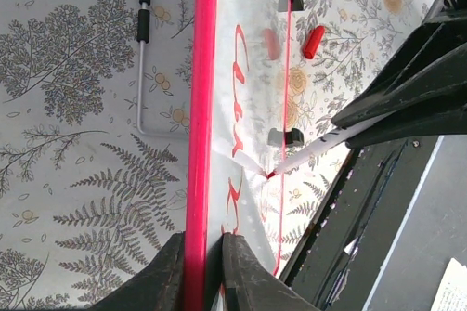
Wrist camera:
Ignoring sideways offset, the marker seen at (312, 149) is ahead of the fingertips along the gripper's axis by 108 mm.
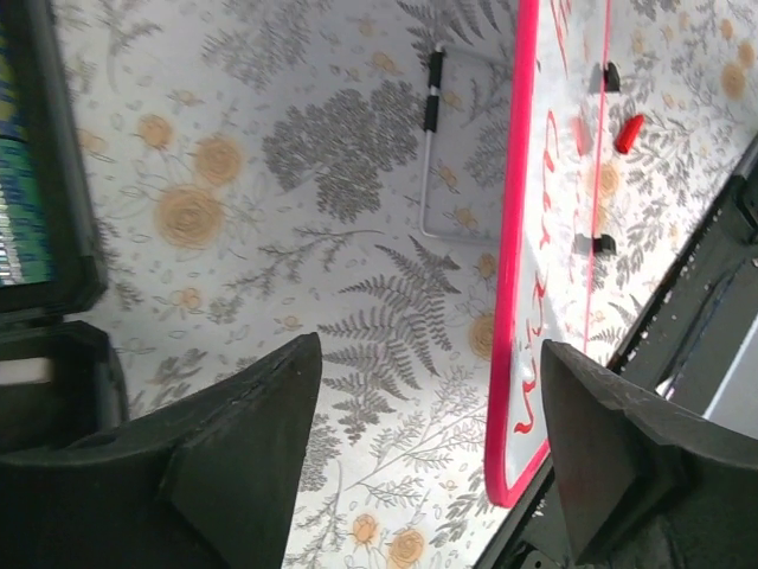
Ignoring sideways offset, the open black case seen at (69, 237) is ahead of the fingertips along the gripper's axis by 99 mm.
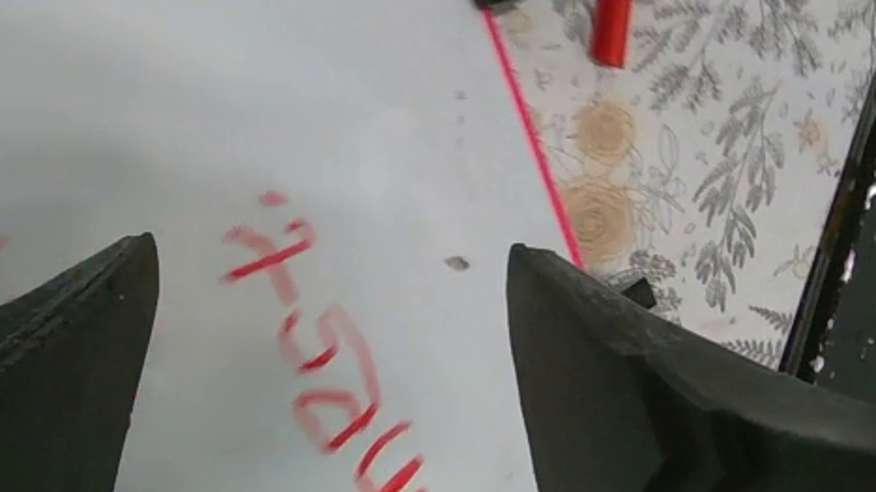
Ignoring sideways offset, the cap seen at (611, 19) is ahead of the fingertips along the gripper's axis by 204 mm.
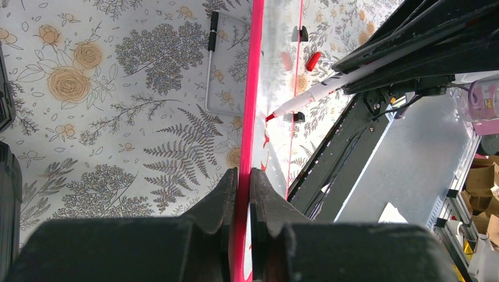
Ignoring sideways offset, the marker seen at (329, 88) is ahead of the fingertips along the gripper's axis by 51 mm.
